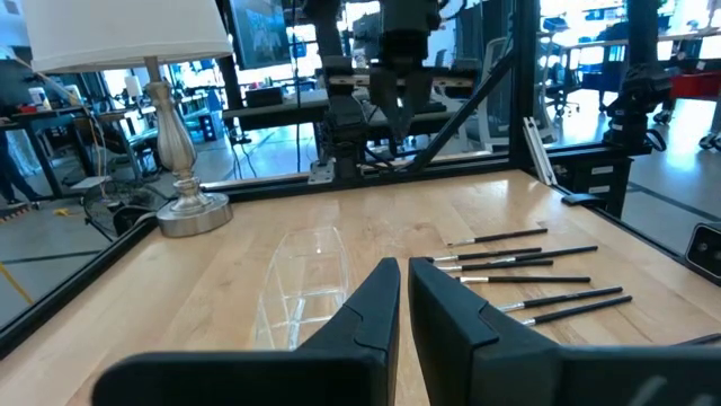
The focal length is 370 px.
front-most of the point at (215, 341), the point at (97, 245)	the point at (215, 341)
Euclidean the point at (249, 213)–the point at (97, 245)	303 centimeters
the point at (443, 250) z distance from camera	49 centimeters
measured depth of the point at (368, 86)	43 centimeters
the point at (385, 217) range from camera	62 centimeters
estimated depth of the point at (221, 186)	85 centimeters
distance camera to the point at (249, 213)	71 centimeters
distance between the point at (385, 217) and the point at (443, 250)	16 centimeters
